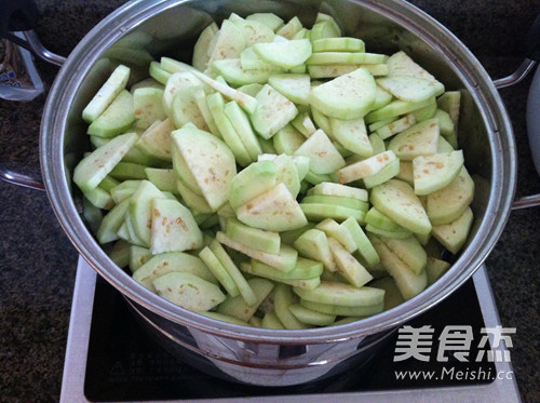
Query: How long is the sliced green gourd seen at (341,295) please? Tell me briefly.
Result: around 0.057 m
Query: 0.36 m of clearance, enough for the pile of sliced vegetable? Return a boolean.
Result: True
